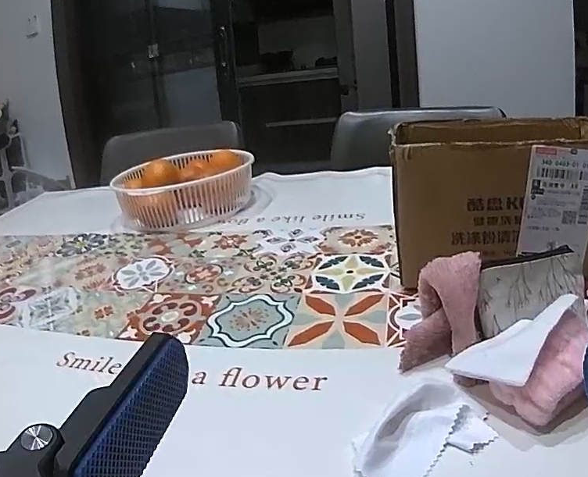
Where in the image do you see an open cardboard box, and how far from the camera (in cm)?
(509,193), 41.1 cm

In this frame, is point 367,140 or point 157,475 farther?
point 367,140

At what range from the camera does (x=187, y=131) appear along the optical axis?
106.7 cm

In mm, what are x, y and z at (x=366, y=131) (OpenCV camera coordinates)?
(147, -221, 969)

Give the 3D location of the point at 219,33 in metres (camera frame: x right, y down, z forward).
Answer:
(-0.322, -0.803, 1.782)

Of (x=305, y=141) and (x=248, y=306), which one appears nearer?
(x=248, y=306)

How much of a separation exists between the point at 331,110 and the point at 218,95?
5.874ft

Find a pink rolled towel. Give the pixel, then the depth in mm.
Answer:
[446, 306], 347 mm

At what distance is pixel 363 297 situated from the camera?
1.595 ft

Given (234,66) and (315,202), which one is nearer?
(315,202)

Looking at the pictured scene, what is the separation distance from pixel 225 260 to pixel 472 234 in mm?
321

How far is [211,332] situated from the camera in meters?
0.466

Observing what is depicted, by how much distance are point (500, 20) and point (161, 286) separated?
147.5 cm

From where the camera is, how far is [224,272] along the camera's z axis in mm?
586

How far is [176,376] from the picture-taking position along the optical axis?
0.358 ft

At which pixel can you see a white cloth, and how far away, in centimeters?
(419, 435), 29.7 centimeters

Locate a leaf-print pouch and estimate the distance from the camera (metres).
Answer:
(528,290), 0.353 metres

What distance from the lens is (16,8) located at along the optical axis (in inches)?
72.54

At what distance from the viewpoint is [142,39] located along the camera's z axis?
1.897 meters

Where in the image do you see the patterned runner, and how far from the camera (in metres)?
[157,286], 0.575 metres

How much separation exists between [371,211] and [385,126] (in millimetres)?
312

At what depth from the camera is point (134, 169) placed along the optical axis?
2.800ft

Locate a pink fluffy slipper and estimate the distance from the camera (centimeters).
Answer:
[548, 372], 26.7 centimeters
